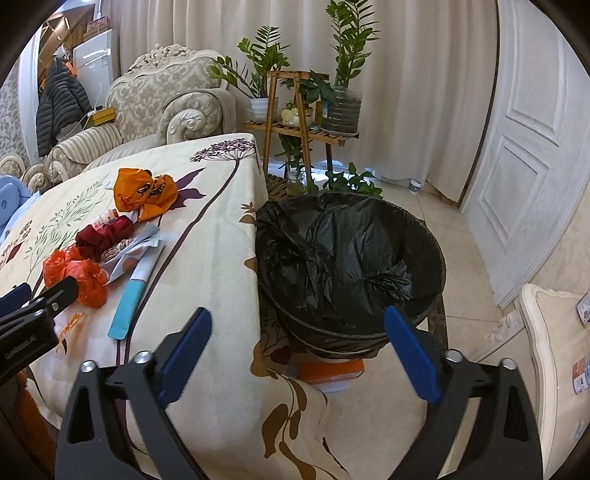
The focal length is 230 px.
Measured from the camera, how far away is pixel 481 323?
75.4 centimetres

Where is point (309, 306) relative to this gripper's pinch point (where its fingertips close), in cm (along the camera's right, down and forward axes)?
(1.5, 4.1, 16.4)

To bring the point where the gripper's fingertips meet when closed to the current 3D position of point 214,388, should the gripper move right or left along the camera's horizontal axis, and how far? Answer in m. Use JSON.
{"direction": "left", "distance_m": 0.048}

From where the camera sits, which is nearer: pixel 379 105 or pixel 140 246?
pixel 140 246

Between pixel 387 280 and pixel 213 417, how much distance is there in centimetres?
33.4

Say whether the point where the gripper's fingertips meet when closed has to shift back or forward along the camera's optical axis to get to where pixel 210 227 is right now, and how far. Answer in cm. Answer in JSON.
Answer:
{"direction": "forward", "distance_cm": 7.1}

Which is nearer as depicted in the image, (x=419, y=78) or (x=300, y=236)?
(x=300, y=236)

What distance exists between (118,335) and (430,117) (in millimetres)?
1743

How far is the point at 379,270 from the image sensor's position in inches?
14.93

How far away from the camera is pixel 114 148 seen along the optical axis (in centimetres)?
101.0

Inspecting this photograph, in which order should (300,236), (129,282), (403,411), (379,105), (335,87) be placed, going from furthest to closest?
(379,105)
(335,87)
(403,411)
(300,236)
(129,282)

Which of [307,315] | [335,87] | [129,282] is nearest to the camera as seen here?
[129,282]

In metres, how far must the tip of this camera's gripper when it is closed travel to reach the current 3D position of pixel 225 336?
0.049

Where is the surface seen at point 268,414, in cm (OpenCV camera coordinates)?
(-1.7, 10.0, 10.9)

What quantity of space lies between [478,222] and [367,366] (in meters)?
1.222

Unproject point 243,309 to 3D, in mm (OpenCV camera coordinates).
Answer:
(-36, 41, 143)

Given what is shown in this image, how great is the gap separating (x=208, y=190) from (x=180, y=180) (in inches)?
2.81

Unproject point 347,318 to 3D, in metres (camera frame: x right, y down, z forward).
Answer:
(0.063, 0.089, 0.271)

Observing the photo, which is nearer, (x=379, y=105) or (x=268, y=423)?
(x=268, y=423)

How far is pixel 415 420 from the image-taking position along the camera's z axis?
1.674ft

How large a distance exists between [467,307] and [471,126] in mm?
1185

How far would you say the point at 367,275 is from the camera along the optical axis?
367mm

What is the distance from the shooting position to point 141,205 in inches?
8.05

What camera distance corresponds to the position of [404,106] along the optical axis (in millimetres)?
1145

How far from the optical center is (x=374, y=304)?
1.014 feet

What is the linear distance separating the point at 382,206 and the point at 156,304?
0.362 meters

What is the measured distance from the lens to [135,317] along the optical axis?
125 millimetres
